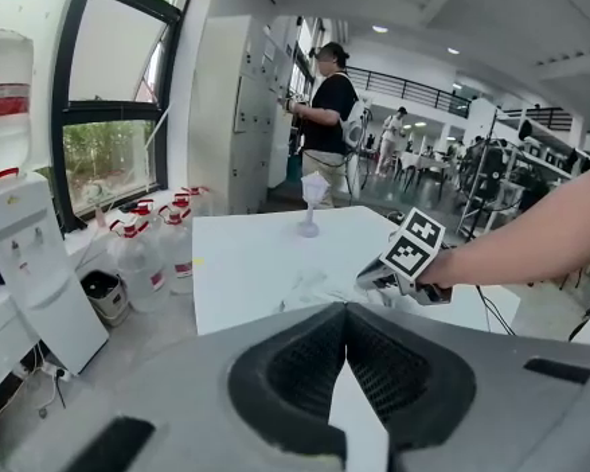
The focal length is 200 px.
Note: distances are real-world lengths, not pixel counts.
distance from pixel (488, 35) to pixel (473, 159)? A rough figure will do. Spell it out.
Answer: One hundred eighty-one centimetres.
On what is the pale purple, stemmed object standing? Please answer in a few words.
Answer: On the white table.
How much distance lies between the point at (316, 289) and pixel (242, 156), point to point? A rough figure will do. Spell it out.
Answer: One hundred sixty-two centimetres.
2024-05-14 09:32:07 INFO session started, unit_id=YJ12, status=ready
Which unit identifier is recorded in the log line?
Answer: The recorded unit identifier is YJ12.
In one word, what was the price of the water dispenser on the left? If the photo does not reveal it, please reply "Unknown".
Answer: Unknown
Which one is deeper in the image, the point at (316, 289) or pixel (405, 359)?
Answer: The point at (316, 289).
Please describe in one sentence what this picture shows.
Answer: The picture shows a wide-angle view over a gripper towards a white table in a large indoor room, with an arm reaching in from the right, large water bottles on the left and people in the background.
